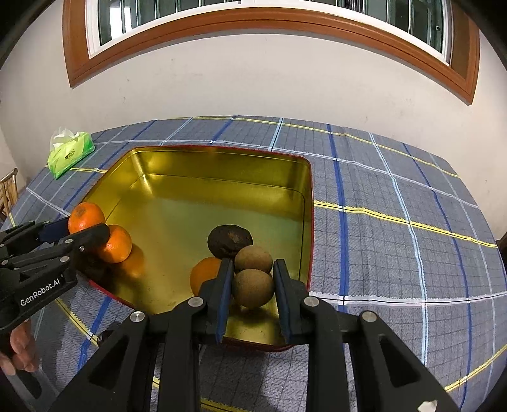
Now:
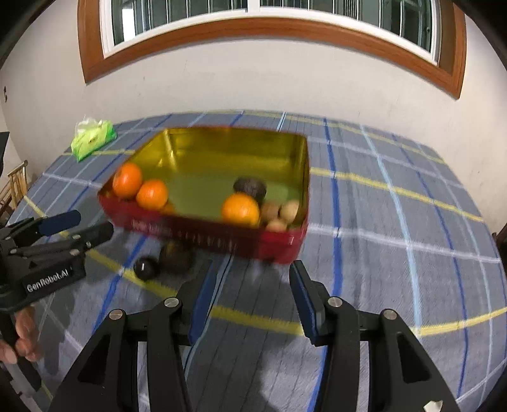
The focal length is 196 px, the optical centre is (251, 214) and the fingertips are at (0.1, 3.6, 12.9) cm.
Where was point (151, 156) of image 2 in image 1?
[122, 179]
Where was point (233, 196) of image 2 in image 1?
[204, 263]
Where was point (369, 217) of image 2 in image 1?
[384, 270]
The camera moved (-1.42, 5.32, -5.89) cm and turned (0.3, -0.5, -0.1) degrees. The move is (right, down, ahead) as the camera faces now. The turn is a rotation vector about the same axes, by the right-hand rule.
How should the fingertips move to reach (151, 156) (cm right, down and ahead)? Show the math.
Match in image 1: (122, 179)
Lens distortion: too large to triangulate
Depth ≈ 27.2 cm
Right of the camera ≈ -15.9 cm
Down from the camera ≈ -9.3 cm
Offset = (right, down, depth) − fingertips = (-15.9, -9.3, 27.2) − (0.1, 3.6, 12.9) = (-16.0, -12.9, 14.3) cm
Between the fingers? no
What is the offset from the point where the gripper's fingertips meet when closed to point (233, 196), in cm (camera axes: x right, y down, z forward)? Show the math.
Match in image 1: (204, 263)
Lens distortion: small
With the camera's turn undone = (204, 263) rotated by (-0.3, 0.5, 0.1) degrees = (206, 264)
Disparity in y = 264 − 196 = 68 px
Pixels from centre = 264 − 214 = 50 px
Depth = (focal length × move down − pixels from centre × move ahead) ÷ disparity = (196 × 5.32 − 50 × (-5.89)) ÷ 68 = (1042.72 − (-294.5)) ÷ 68 = 1337.22 ÷ 68 = 19.7 cm
Right of the camera = (x − centre x) × depth ÷ focal length = (233 − 251) × 19.7 ÷ 196 = -1.8 cm
Down from the camera = (y − centre y) × depth ÷ focal length = (196 − 214) × 19.7 ÷ 196 = -1.8 cm
Offset = (right, down, depth) − fingertips = (-1.8, -1.8, 19.7) − (0.1, 3.6, 12.9) = (-1.9, -5.4, 6.8) cm
Between the fingers? no
